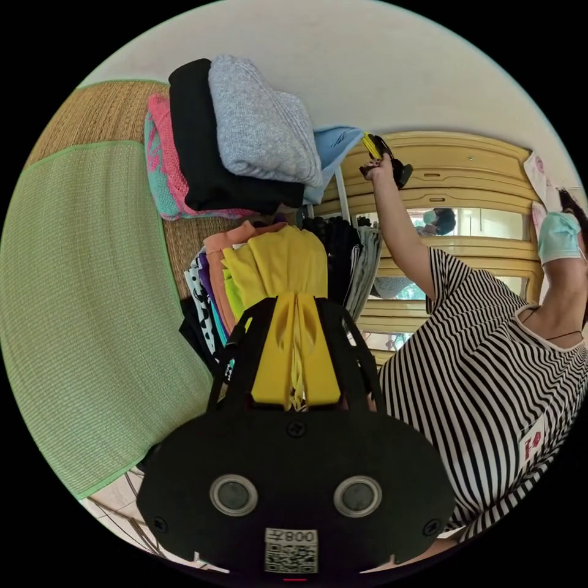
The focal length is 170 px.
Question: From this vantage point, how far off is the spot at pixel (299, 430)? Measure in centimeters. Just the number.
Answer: 4.8

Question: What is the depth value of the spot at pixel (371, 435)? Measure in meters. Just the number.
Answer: 0.044

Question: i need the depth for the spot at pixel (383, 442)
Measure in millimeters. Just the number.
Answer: 41

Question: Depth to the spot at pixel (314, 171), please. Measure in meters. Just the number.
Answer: 0.335

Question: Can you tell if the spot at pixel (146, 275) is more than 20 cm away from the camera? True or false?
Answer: True.

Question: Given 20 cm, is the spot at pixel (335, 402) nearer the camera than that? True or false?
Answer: True.

